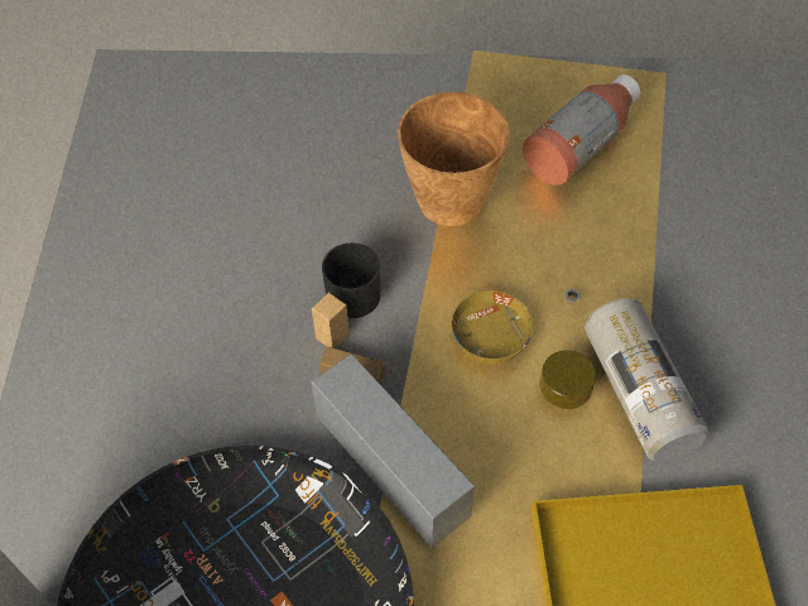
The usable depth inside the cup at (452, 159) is 89 millimeters.
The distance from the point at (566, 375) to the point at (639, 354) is 64 millimeters.
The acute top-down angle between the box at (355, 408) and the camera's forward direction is 39°.
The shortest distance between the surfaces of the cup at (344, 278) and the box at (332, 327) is 9 millimeters.
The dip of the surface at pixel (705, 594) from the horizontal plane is 0°.
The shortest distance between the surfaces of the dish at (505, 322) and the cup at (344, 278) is 69 millimeters.
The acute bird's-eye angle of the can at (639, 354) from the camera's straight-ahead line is 17°.
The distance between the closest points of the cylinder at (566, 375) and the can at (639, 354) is 7 millimeters.
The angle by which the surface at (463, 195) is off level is 79°.
